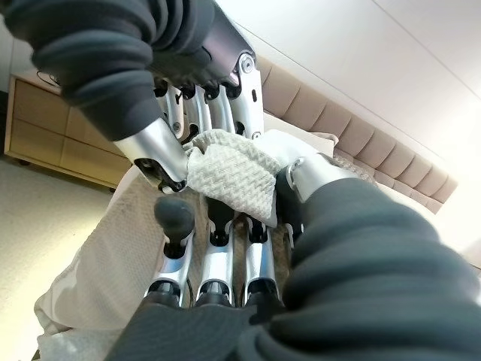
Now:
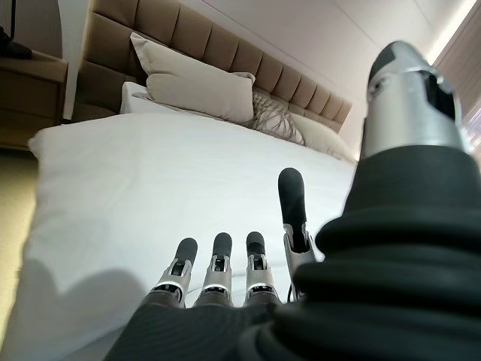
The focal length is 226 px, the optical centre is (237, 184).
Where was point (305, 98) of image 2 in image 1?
[398, 167]
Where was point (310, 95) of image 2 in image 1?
[404, 164]
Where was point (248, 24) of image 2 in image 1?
[339, 85]
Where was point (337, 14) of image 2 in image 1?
[451, 80]
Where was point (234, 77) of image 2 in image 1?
[313, 136]
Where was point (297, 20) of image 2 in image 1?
[399, 83]
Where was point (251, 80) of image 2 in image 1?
[333, 142]
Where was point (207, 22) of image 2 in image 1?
[294, 82]
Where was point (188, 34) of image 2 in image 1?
[272, 92]
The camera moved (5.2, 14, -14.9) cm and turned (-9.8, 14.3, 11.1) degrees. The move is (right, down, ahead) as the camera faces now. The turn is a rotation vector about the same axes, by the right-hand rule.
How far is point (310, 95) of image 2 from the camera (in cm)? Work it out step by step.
Match in image 1: (404, 164)
Lens distortion: small
With the camera's turn undone = (404, 164) rotated by (9.8, -14.3, -11.1) degrees = (324, 105)
Disparity in x = 324 - 310 = 14 px
Pixels from centre = 324 - 237 = 87 px
Depth = (focal length × move right - pixels from centre × move ahead) / disparity = (226 × 5.2 - 87 × (-14.9)) / 14 = (1175.2 - (-1296.3)) / 14 = 2471.5 / 14 = 176.5 cm
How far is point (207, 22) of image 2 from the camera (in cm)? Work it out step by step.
Match in image 1: (294, 82)
Lens distortion: small
With the camera's turn undone = (294, 82) rotated by (9.8, -14.3, -11.1) degrees = (213, 29)
Disparity in y = 29 - 22 = 7 px, too small to triangulate
Depth by eye ≈ 122.3 cm
